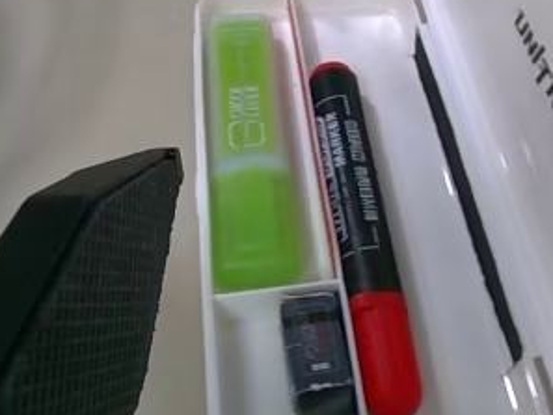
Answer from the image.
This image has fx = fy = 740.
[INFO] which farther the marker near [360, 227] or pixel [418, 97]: pixel [418, 97]
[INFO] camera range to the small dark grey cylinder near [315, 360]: 193 mm
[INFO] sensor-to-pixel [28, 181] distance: 248 mm
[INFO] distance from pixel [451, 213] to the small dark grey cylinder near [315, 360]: 72 mm
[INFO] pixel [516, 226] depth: 216 mm
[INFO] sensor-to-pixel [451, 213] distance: 234 mm
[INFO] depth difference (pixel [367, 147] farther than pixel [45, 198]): 154 mm
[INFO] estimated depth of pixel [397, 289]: 206 mm
